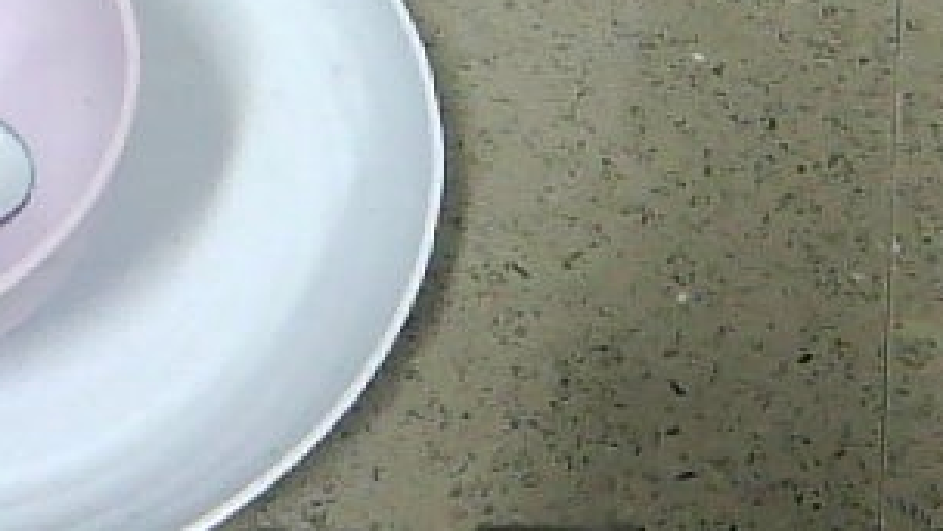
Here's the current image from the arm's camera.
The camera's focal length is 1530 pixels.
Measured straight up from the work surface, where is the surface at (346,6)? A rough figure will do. roughly 0.02 m
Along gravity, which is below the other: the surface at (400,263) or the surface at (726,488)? the surface at (726,488)
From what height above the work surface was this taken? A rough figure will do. roughly 0.31 m
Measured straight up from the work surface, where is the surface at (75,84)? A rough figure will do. roughly 0.03 m
